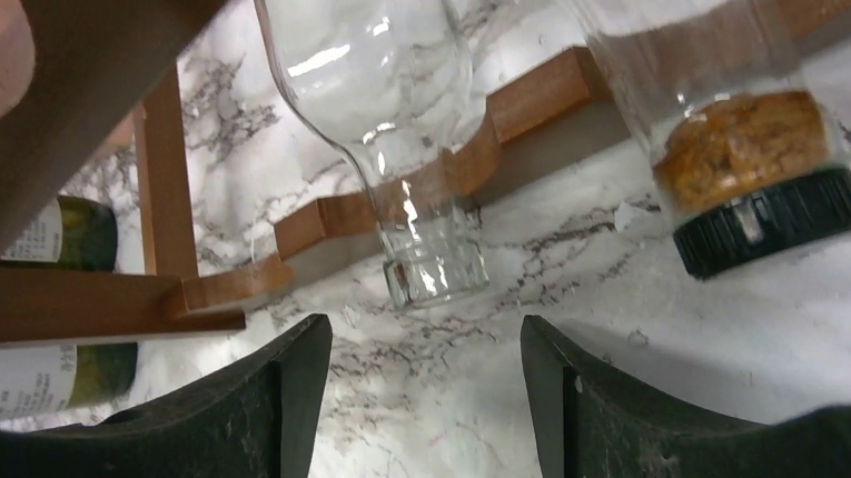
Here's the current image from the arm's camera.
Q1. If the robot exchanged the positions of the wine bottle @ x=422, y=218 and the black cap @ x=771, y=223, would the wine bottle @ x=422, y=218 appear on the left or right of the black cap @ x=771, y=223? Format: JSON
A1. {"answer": "right"}

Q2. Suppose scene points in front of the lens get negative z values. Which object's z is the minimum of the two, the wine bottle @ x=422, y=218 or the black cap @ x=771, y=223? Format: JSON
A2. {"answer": "the wine bottle"}

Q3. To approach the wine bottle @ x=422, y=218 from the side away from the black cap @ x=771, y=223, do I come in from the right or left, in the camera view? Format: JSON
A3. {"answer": "left"}

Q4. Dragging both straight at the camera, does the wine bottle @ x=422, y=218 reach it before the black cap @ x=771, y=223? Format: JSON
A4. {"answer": "no"}

